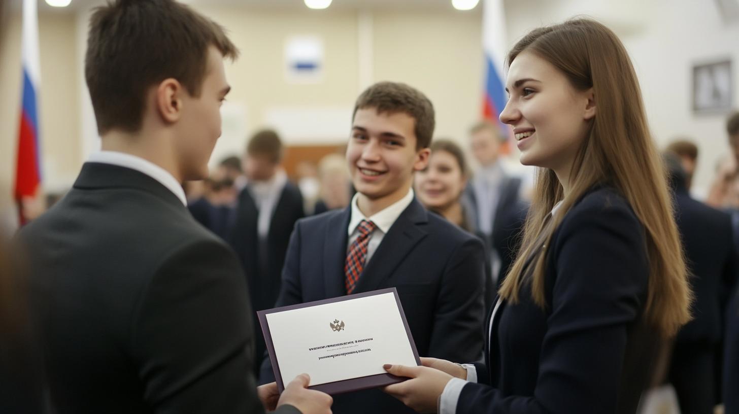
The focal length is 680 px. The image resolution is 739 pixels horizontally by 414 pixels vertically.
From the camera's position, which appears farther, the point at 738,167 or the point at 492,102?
the point at 492,102

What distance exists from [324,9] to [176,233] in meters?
12.5

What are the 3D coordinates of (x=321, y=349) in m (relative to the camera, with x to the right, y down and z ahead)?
(-0.11, 0.33, 1.60)

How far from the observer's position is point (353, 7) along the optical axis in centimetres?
1312

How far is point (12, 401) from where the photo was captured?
0.92 m

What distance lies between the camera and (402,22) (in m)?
13.4

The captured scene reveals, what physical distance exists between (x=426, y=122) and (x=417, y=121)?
58 millimetres

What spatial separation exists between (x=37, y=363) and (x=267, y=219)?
414 cm

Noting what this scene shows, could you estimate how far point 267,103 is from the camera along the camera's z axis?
12938mm

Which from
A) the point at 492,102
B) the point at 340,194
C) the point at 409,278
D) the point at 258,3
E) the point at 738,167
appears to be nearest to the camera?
the point at 409,278

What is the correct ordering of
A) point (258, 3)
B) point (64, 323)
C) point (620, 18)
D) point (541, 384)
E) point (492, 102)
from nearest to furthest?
point (64, 323) < point (541, 384) < point (492, 102) < point (620, 18) < point (258, 3)

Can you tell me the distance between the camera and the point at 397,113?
2.29 meters

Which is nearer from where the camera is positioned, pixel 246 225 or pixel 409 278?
pixel 409 278

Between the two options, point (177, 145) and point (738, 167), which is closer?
point (177, 145)

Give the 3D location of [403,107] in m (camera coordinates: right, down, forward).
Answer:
(0.12, -0.34, 2.29)

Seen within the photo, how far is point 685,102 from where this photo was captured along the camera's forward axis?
8914mm

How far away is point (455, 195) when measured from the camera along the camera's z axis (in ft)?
11.5

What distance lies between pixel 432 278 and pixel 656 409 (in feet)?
7.49

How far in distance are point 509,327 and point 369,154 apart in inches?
36.6

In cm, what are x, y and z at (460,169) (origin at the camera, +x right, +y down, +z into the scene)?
(48, -20, 358)

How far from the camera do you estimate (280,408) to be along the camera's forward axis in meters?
1.35

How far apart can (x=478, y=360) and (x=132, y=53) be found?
1.41 meters

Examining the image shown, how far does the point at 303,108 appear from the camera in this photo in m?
13.1
